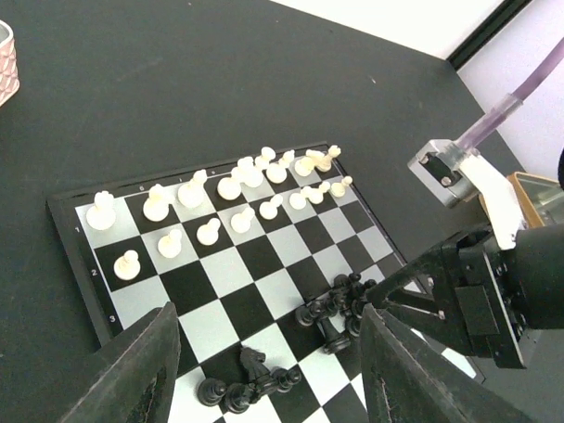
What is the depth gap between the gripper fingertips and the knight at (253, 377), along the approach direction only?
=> 85mm ahead.
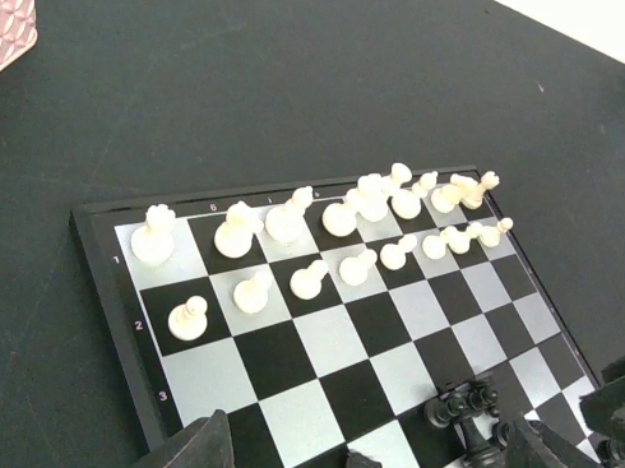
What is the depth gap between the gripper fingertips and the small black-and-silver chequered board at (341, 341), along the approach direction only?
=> 141mm ahead.
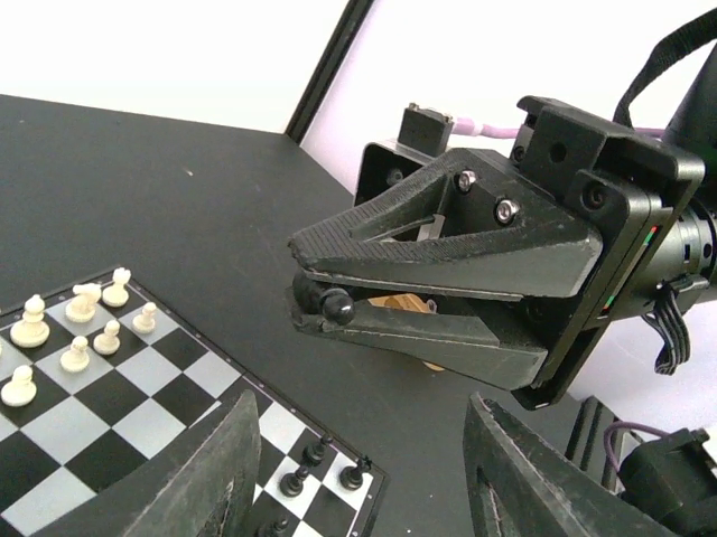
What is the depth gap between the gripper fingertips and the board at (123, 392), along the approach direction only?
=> 147mm ahead.
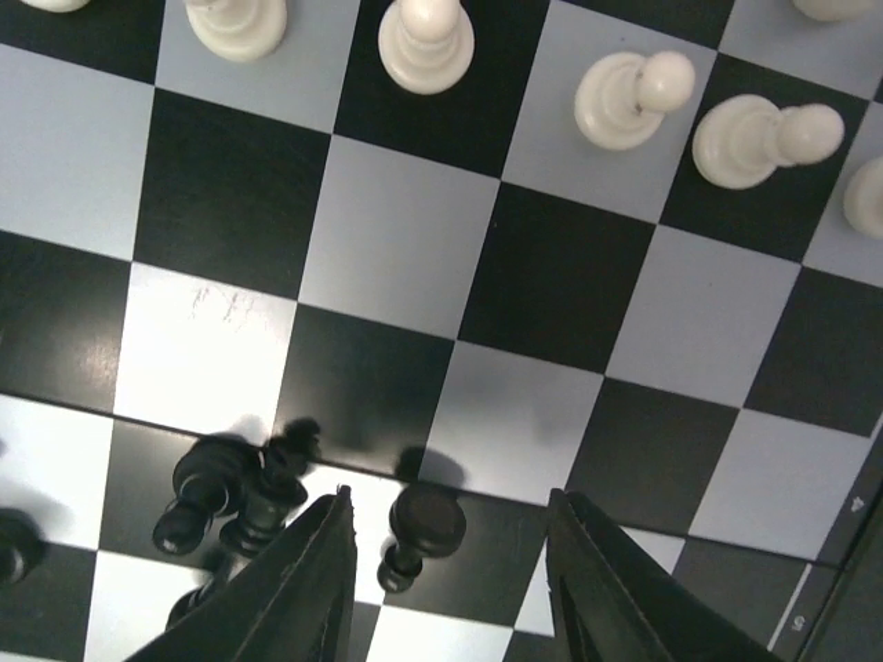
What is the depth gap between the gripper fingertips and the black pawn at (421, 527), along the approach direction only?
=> 7mm ahead.
